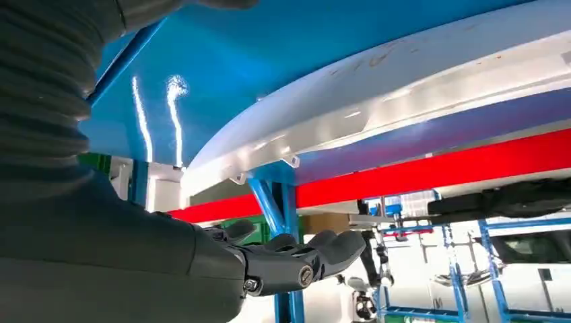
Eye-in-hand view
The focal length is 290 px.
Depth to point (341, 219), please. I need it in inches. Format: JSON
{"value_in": 69.8}
